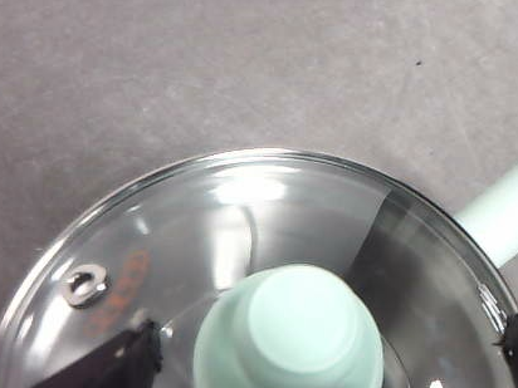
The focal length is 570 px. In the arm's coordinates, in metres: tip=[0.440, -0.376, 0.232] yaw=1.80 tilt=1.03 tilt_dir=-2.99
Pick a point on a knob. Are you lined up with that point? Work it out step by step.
Knob: pixel (288, 362)
Going straight down, the gripper lands at: (333, 352)
Offset right in the picture ≈ -0.011 m
Offset up in the picture ≈ -0.002 m
Picture right, in the arm's axes = (cos(yaw), sin(yaw)) = (cos(1.80), sin(1.80)) = (-0.227, 0.974)
Picture up, in the arm's axes = (-sin(yaw), cos(yaw)) = (-0.974, -0.227)
Move = offset right · picture right + offset up · picture up = -0.011 · (-0.227, 0.974) + (-0.002) · (-0.974, -0.227) = (0.004, -0.010) m
New position = tip + move = (0.440, -0.376) + (0.004, -0.010) = (0.444, -0.386) m
Distance to move = √(0.004² + (-0.010)²) = 0.011 m
Lined up (within 0.02 m)? 0.011 < 0.02, so yes
